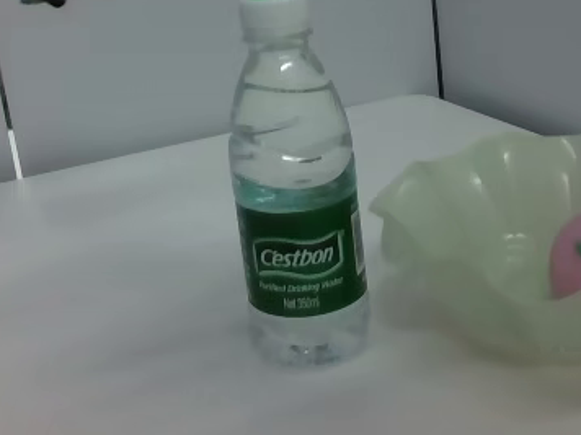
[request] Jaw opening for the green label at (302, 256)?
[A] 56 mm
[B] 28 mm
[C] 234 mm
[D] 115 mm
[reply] A
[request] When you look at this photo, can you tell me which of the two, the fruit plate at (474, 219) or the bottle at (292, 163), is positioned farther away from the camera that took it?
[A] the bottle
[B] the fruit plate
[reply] B
